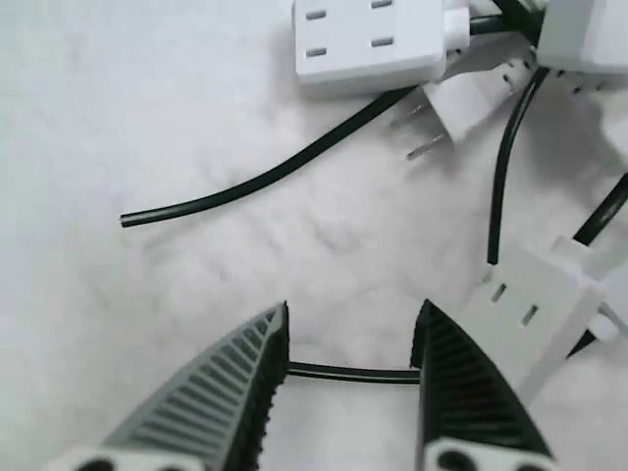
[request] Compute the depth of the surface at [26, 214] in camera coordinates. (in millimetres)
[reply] Roughly 202 mm from the viewpoint.
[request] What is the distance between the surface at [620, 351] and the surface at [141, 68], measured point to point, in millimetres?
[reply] Roughly 212 mm in a straight line.
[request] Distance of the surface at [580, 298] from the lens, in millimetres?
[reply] Somewhere near 132 mm.
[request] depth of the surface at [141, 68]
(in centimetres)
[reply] Roughly 18.5 cm from the viewpoint.
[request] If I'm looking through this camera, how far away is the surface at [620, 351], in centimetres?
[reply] Its depth is about 15.5 cm.
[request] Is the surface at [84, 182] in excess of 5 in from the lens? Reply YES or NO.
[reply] YES
